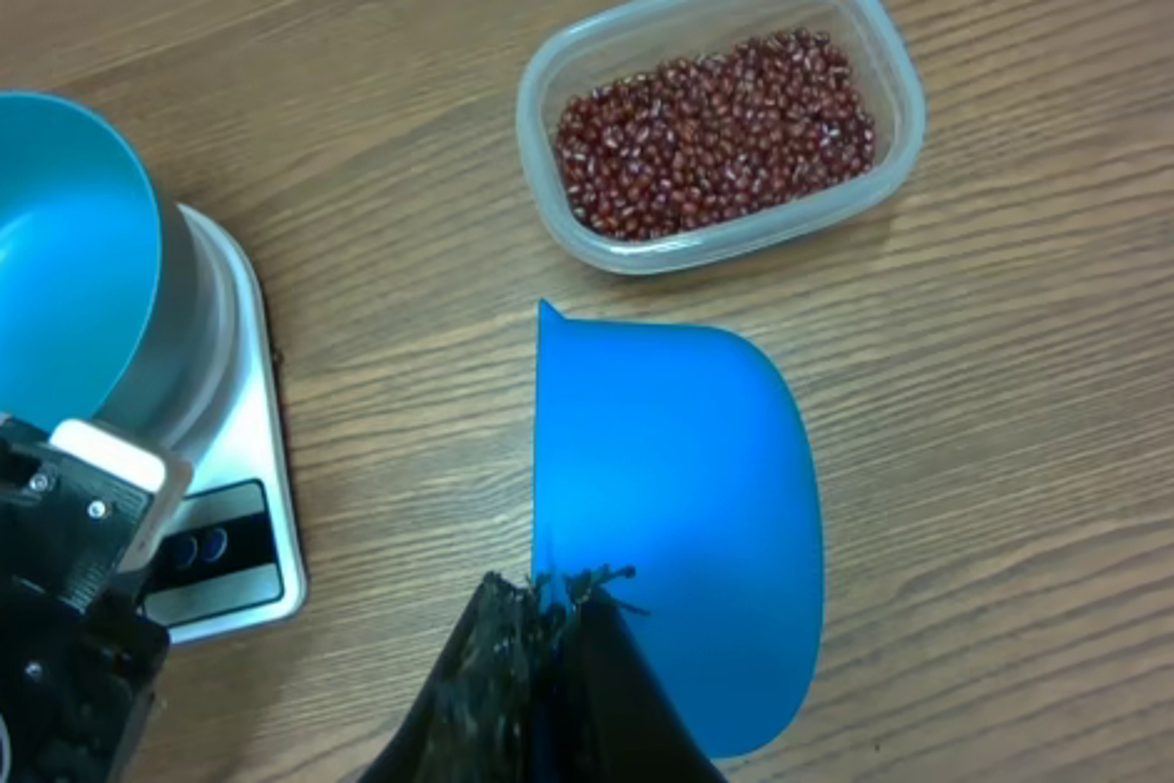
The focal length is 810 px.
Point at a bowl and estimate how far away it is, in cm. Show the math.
Pixel: (689, 21)
Edges: (526, 178), (906, 57)
Apparent span = √((906 − 526)² + (178 − 57)²) = 399 px
Physical span ≈ 16.1 cm
Distance = focal length × physical span ÷ apparent span = 810 × 16.1 ÷ 399 = 32.7 cm
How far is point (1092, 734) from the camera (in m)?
0.319
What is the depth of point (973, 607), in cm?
33.7
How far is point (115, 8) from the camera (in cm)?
47.3
